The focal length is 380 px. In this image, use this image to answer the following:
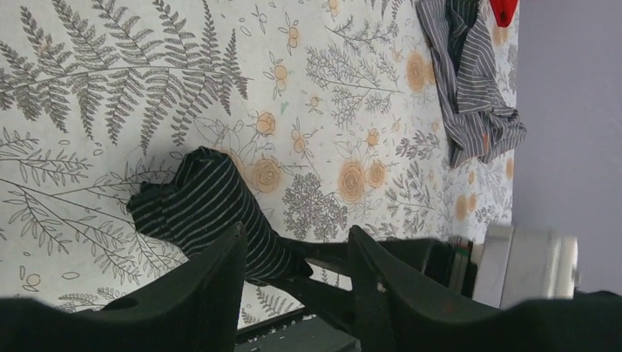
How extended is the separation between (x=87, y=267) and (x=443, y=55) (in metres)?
0.432

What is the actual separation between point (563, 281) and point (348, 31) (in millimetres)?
292

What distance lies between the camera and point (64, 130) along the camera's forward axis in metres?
0.193

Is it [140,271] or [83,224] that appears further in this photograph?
[140,271]

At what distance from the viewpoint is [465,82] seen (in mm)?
490

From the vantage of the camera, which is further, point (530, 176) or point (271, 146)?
point (530, 176)

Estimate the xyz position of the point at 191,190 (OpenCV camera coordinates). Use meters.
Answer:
(-0.065, 0.008, 0.202)

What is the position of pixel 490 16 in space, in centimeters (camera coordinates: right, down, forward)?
(28.8, -25.6, 60.6)

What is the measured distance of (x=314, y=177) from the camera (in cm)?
32.9

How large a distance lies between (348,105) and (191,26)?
0.164m

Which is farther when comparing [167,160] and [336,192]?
[336,192]

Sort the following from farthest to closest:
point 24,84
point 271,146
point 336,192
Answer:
point 336,192 > point 271,146 > point 24,84

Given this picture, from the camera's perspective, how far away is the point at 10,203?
7.00 inches

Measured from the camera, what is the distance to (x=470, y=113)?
0.522 meters

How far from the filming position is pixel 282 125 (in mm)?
301

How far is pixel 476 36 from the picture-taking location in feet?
1.565

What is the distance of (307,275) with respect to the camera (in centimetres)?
24.6

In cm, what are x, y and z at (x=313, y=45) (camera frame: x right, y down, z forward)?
(0.2, -11.1, 32.2)

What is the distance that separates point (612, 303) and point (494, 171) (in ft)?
2.207

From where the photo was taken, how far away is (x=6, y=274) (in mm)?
177

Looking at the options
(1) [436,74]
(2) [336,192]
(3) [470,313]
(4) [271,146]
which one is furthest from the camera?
(1) [436,74]

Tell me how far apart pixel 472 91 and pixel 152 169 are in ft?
1.386

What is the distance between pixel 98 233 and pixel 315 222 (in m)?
0.176
